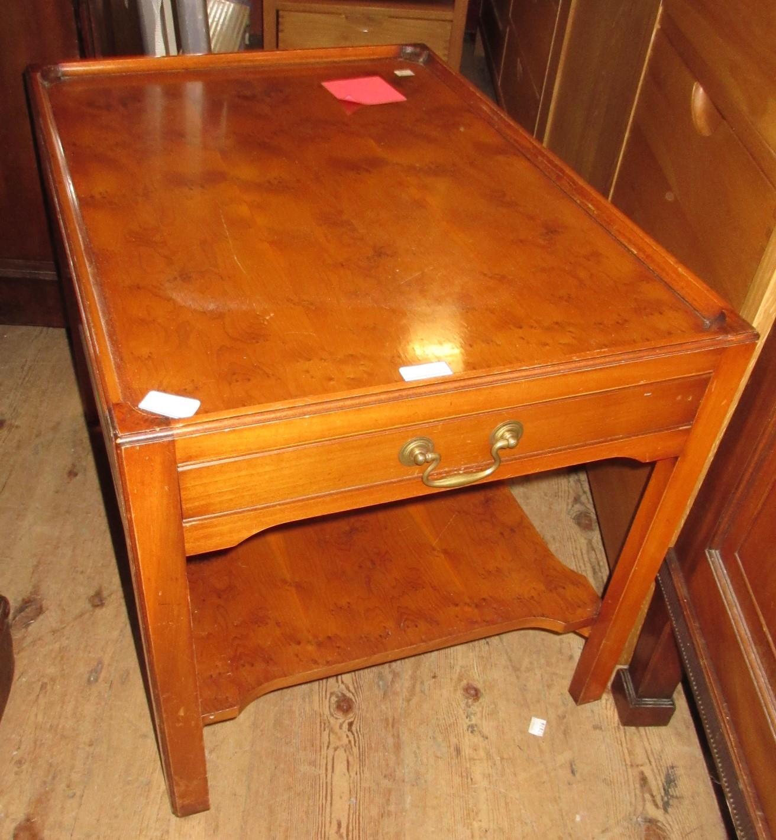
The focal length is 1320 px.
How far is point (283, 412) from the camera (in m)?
0.957
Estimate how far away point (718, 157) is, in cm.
118.1
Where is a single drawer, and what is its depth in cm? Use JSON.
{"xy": [452, 438], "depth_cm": 103.3}
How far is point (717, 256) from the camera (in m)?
1.178
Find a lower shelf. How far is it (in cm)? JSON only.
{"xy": [372, 592], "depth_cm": 130.8}
